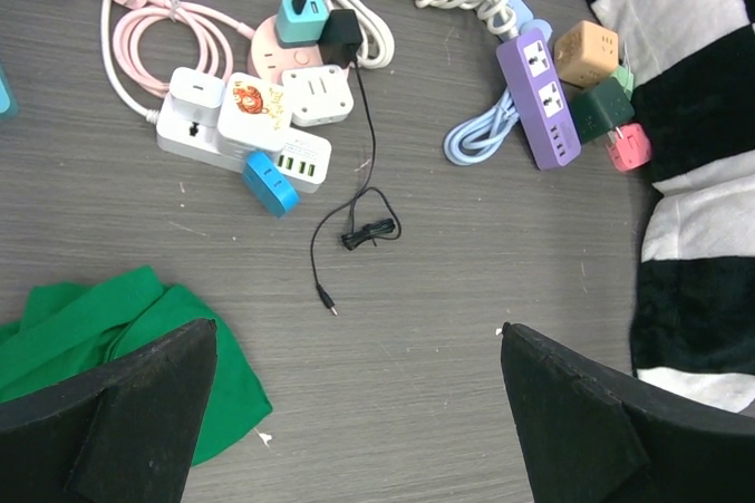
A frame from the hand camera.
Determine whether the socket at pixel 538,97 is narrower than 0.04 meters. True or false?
false

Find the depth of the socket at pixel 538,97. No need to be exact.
approximately 0.55 meters

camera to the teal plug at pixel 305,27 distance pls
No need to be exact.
approximately 0.45 meters

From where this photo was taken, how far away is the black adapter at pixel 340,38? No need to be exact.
approximately 0.45 meters

